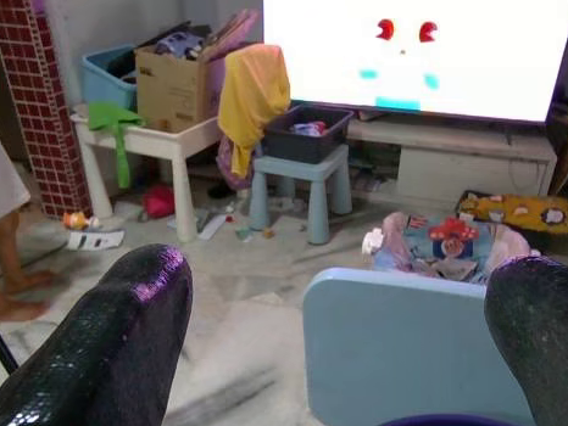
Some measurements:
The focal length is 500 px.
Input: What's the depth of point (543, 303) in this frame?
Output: Roughly 8.0 centimetres from the viewpoint.
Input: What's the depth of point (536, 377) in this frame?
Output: Roughly 8.0 centimetres from the viewpoint.
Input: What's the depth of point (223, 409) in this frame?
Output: Roughly 111.3 centimetres from the viewpoint.
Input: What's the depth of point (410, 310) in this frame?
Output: Roughly 47.0 centimetres from the viewpoint.
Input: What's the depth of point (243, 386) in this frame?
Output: Roughly 117.2 centimetres from the viewpoint.
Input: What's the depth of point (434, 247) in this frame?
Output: Roughly 139.1 centimetres from the viewpoint.
